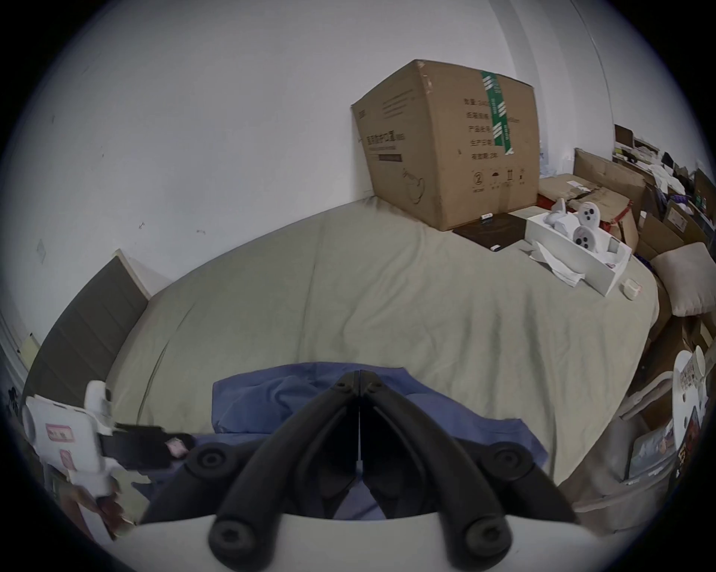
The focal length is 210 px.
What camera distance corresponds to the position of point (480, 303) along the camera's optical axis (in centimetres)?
33.4

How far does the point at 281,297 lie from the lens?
49.2 cm

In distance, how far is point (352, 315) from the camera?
391mm

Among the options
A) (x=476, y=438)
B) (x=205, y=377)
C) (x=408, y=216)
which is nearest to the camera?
(x=476, y=438)

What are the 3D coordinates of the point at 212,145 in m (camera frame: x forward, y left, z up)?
(0.670, 0.657, 0.638)

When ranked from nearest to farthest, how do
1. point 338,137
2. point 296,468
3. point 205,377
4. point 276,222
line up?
1. point 296,468
2. point 205,377
3. point 338,137
4. point 276,222

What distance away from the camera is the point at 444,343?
296mm

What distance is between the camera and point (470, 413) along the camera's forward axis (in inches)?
7.88

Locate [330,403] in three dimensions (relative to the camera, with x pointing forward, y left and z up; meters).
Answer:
(0.076, 0.011, -0.047)

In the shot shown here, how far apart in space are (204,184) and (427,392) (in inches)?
44.91

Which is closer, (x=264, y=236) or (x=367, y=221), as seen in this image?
(x=367, y=221)

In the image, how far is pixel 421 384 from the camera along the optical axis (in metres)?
0.254

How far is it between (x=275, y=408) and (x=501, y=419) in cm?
29.3

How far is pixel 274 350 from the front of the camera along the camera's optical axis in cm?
36.3

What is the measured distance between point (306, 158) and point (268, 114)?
11.34 inches

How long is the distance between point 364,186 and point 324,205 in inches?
9.08

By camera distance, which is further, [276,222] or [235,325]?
[276,222]

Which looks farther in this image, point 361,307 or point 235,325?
point 235,325

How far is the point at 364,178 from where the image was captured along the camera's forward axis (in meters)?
0.991

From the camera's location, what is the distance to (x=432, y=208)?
1.909 ft

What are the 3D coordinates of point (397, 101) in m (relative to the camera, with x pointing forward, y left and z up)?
(0.463, -0.118, 0.548)

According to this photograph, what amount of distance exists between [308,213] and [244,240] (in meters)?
0.362

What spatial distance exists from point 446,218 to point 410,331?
39.3 centimetres
